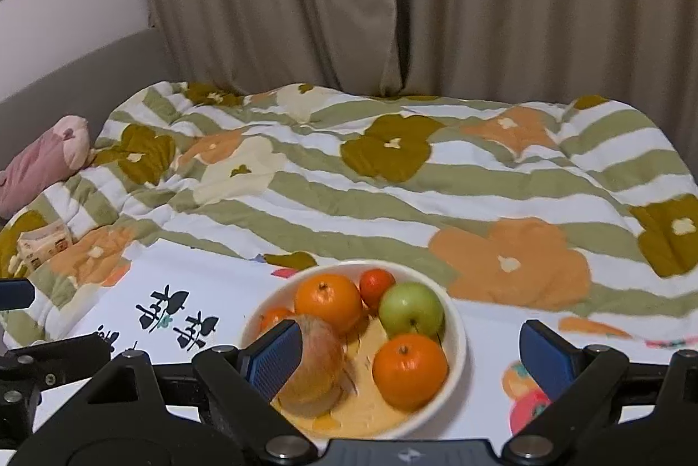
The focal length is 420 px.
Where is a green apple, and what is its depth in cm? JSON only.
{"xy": [408, 306], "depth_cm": 33.8}
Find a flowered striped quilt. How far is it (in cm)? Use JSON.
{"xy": [572, 213], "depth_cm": 73.7}
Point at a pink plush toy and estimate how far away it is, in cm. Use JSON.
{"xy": [60, 150], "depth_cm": 86.0}
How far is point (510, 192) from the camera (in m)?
0.805
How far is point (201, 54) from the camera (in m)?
1.485
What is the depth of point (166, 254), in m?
0.499
